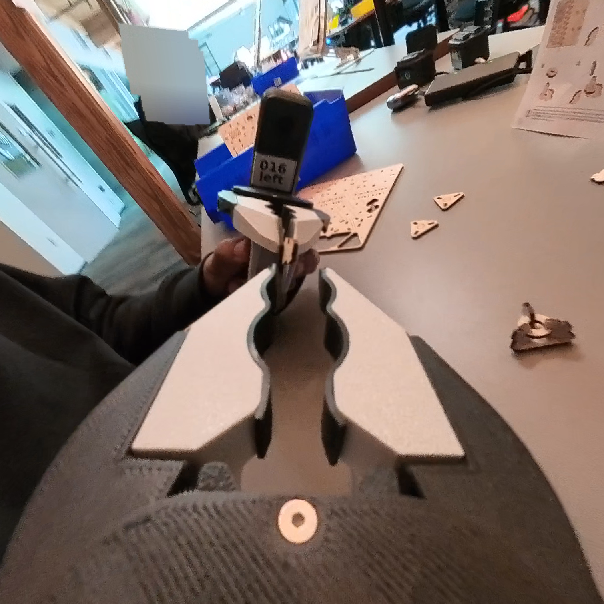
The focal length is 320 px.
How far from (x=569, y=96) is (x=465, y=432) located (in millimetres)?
419

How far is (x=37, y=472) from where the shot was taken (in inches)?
9.10

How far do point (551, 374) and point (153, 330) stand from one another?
346mm

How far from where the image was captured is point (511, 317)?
0.219m

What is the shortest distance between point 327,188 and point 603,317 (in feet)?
1.302

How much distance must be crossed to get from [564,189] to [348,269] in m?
0.198

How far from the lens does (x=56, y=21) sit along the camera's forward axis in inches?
187.18

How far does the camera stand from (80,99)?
1532 mm

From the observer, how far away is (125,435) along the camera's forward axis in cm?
6.6

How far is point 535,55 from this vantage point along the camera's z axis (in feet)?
1.635

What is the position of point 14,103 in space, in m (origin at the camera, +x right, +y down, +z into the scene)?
(-3.772, -2.609, 4.141)

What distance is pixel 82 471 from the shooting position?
0.060 meters

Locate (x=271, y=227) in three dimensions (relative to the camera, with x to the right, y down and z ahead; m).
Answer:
(-0.017, -0.043, 0.182)

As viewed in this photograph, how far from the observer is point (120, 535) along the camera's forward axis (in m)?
0.048

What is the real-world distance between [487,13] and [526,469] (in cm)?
81.4

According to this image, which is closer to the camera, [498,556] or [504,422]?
[498,556]

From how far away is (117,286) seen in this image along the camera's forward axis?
3101 mm

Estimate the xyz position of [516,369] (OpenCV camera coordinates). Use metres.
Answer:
(0.127, 0.040, 0.194)

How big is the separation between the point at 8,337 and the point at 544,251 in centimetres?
45.6
